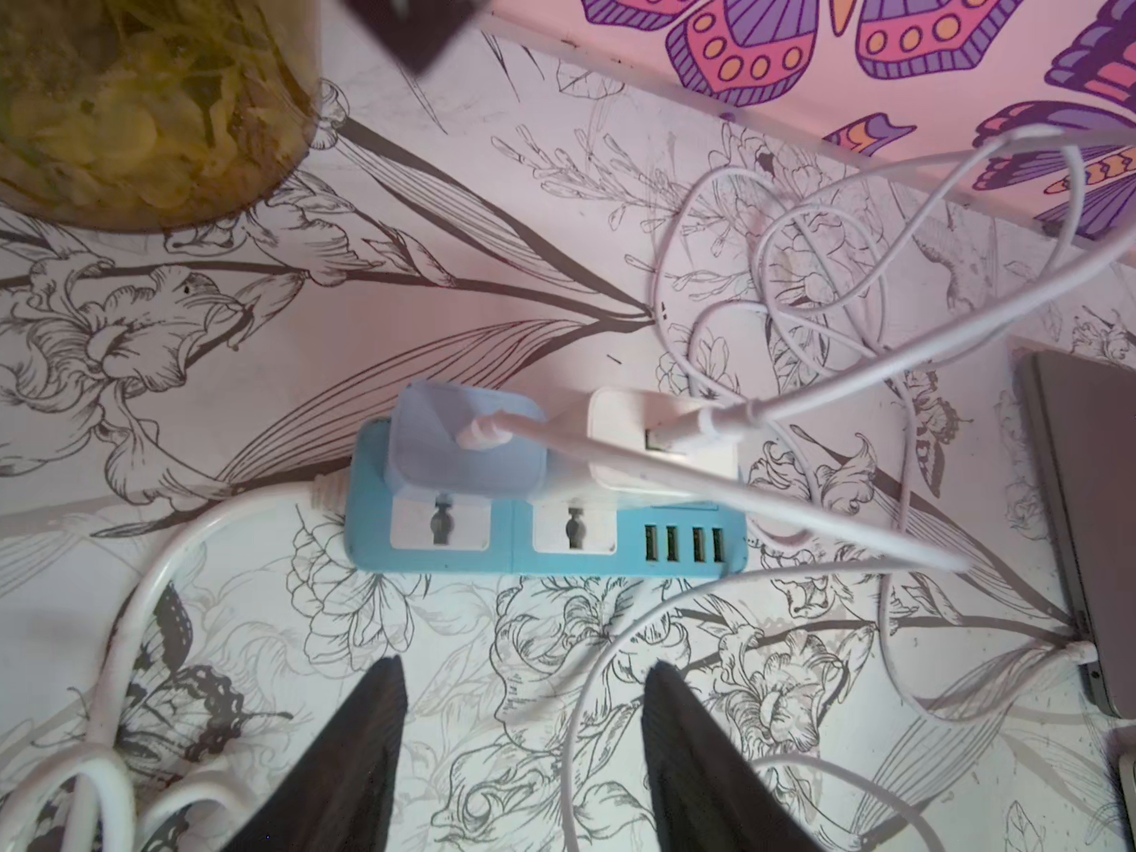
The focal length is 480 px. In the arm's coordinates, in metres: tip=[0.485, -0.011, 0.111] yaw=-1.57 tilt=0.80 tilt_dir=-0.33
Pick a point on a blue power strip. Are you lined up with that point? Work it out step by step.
Blue power strip: at (664, 537)
Where the gripper would land if lowered vertically: (447, 630)
Gap right in the image ≈ 0.078 m
Gap up in the image ≈ 0.032 m
Image right, in the arm's axes = (cos(yaw), sin(yaw)) = (cos(-1.57), sin(-1.57)) = (0.001, -1.000)
Image up, in the arm's axes = (-sin(yaw), cos(yaw)) = (1.000, 0.001)
Move = gap right × image right + gap up × image up = 0.078 × (0.001, -1.000) + 0.032 × (1.000, 0.001) = (0.032, -0.078) m
Target = tip + move = (0.485, -0.011) + (0.032, -0.078) = (0.517, -0.089) m
Length of the move = √(0.032² + (-0.078)²) = 0.084 m
Lined up (within 0.02 m)? 0.084 ≥ 0.02, so no
